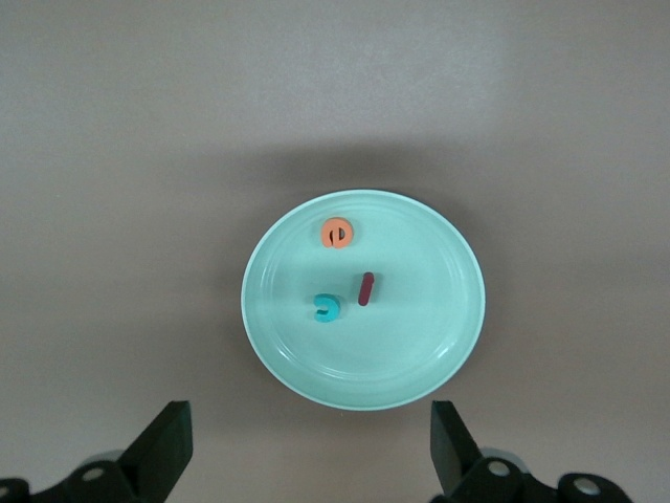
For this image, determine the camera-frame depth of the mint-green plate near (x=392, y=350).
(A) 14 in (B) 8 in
A

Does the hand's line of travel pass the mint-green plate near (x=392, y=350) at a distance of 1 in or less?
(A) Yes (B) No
B

